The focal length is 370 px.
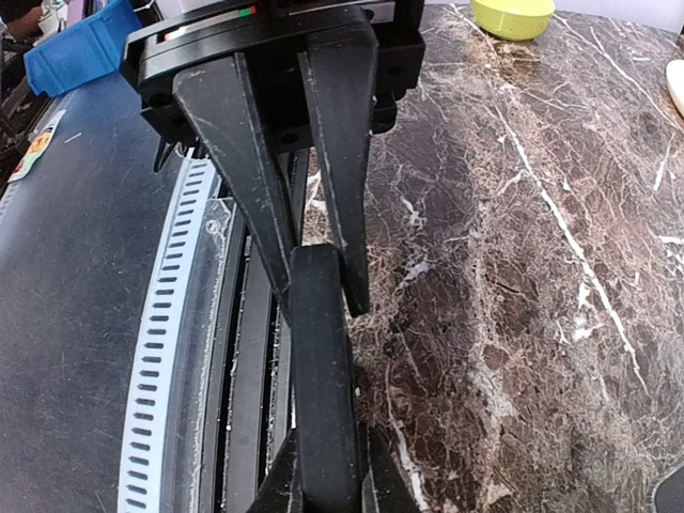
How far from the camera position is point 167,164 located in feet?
1.120

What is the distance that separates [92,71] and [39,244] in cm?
35.2

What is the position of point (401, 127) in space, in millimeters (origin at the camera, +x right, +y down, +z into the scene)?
(63, -117, 314)

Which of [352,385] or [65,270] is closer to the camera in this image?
[352,385]

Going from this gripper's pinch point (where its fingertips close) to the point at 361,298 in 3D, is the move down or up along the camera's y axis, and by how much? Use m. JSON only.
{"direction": "up", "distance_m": 0.041}

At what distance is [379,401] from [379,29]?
193 mm

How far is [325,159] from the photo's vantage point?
0.299ft

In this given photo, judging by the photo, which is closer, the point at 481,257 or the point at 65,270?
the point at 481,257

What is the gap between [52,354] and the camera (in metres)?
0.258

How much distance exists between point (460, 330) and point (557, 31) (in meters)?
0.453

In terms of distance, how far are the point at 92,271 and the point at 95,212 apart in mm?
77

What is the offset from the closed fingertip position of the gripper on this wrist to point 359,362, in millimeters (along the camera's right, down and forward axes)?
(17, 14, 129)

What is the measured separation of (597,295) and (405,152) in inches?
7.55

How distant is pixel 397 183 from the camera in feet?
0.932

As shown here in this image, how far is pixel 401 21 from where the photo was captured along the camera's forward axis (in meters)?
0.104

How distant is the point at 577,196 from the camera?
25.1 centimetres

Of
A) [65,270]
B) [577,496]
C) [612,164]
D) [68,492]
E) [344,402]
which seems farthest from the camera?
[65,270]

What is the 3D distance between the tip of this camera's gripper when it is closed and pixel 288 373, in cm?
13.7

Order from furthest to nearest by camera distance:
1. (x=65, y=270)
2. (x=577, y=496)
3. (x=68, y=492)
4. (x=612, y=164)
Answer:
(x=65, y=270)
(x=612, y=164)
(x=68, y=492)
(x=577, y=496)

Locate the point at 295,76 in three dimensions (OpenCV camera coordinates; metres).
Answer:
(-0.011, -0.056, 0.104)

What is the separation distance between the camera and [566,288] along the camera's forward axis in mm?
219

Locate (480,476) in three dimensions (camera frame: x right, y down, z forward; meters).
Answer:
(0.086, 0.127, 0.176)

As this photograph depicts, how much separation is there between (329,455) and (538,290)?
21.2cm

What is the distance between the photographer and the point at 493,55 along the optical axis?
1.165ft

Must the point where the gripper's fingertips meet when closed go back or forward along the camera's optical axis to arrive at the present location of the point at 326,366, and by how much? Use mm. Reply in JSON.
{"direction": "back", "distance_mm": 18}

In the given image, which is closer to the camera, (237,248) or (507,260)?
(507,260)

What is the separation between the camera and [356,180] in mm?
92
